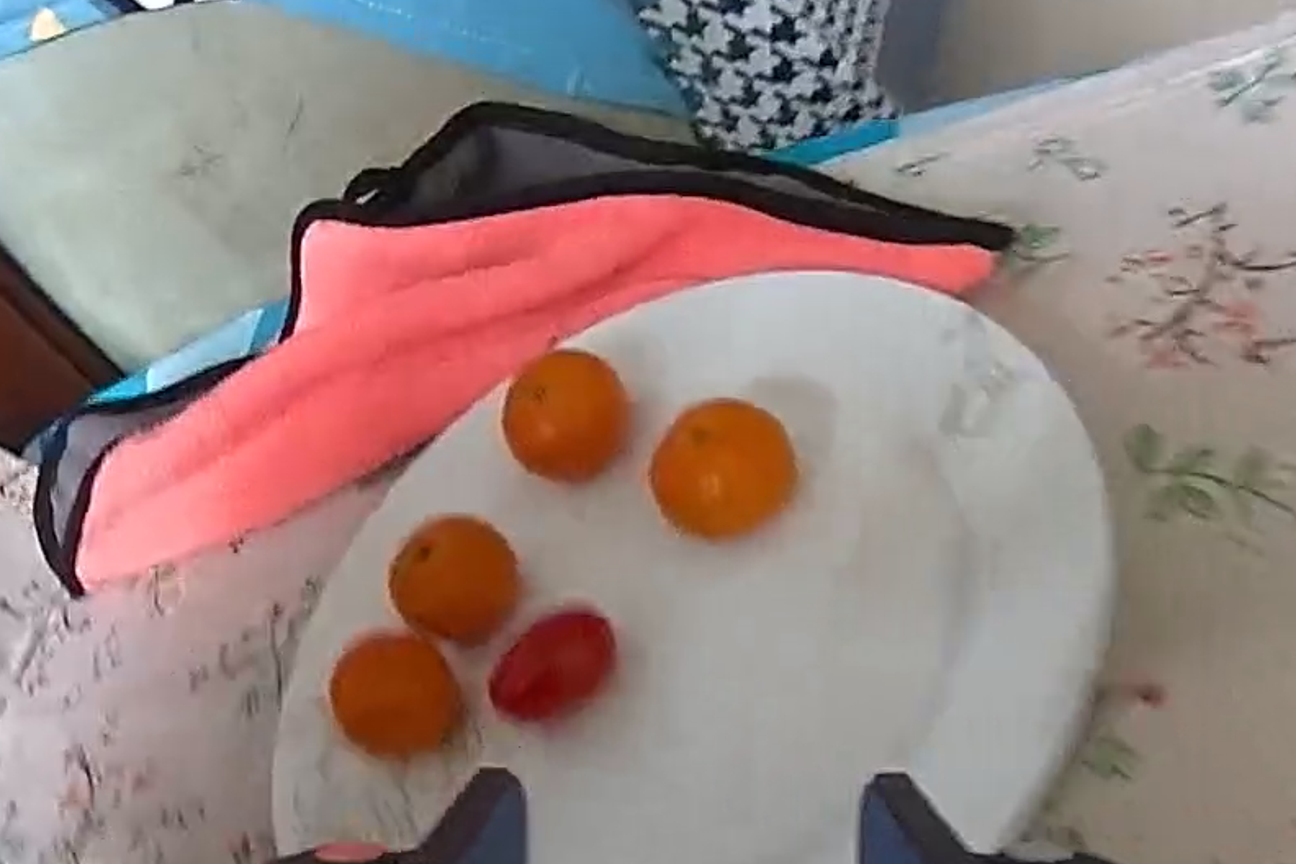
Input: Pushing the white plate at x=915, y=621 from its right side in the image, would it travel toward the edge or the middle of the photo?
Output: the middle
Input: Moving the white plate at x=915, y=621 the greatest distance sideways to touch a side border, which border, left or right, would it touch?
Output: left
